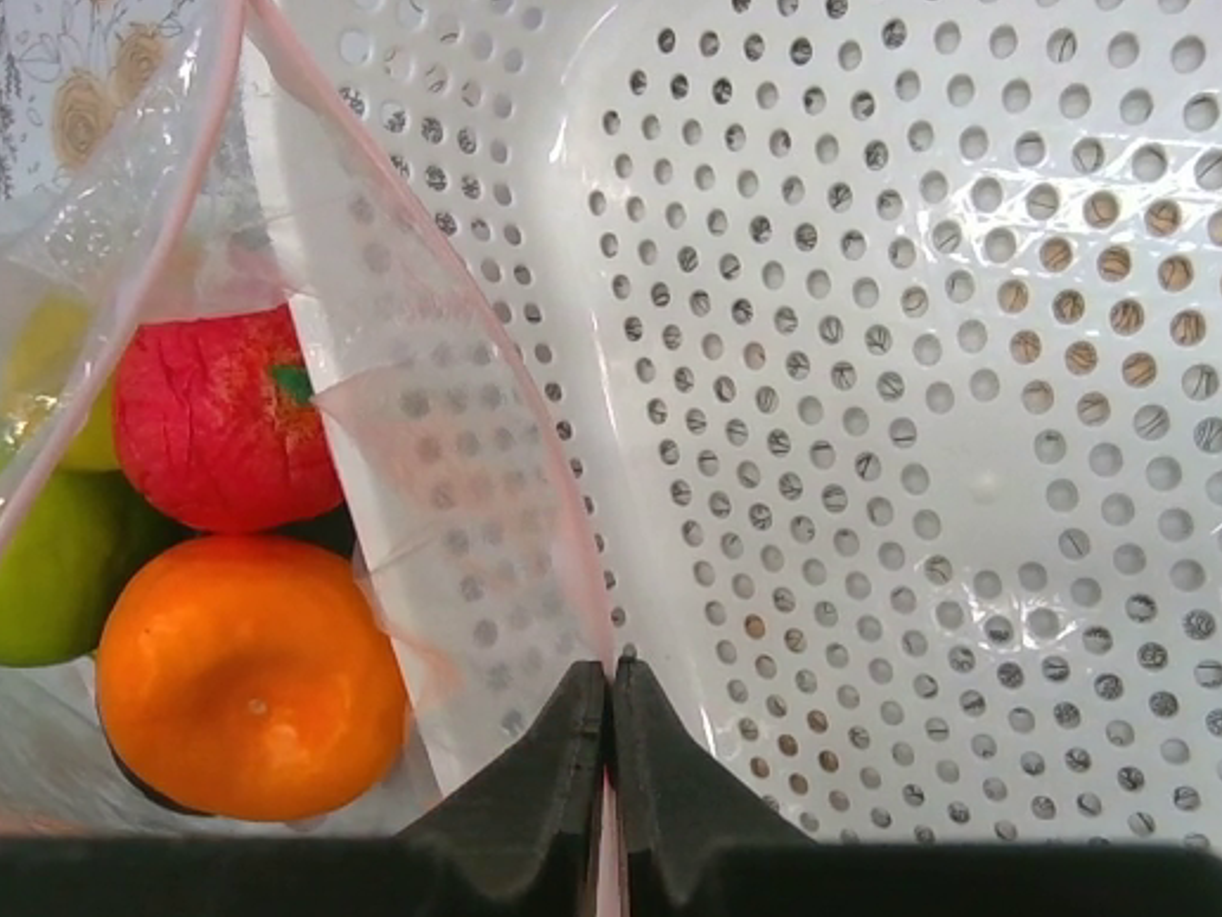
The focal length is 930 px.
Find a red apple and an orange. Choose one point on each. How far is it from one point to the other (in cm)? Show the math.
Red apple: at (221, 446), depth ≈ 24.2 cm
Orange: at (252, 697), depth ≈ 25.0 cm
Offset in the image plane ≈ 6.7 cm
Depth offset = 25.0 - 24.2 = 0.8 cm
Straight-line distance = √(offset in the image plane² + depth offset²) = √(6.7² + 0.8²) = 6.7 cm
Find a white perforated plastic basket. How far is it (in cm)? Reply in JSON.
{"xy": [941, 311], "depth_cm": 22.1}
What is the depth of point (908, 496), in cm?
23.5
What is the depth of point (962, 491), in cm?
22.9
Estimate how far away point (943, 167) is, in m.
0.21
